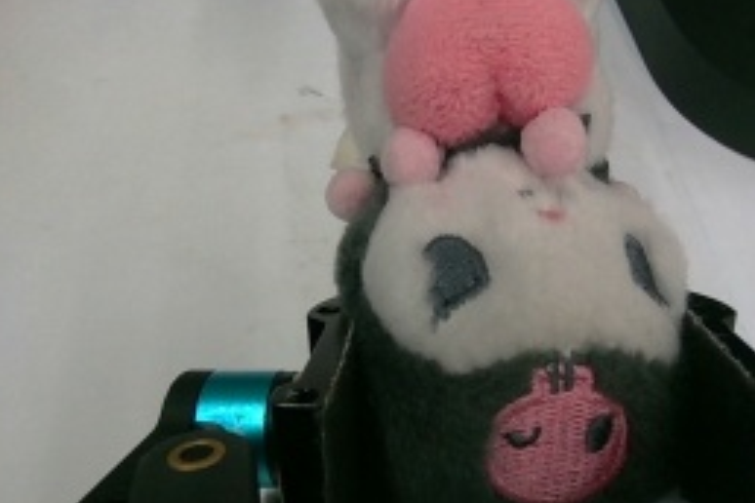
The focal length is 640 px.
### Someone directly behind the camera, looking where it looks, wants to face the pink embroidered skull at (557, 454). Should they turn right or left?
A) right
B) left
A

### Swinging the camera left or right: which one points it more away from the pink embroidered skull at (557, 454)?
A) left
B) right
A

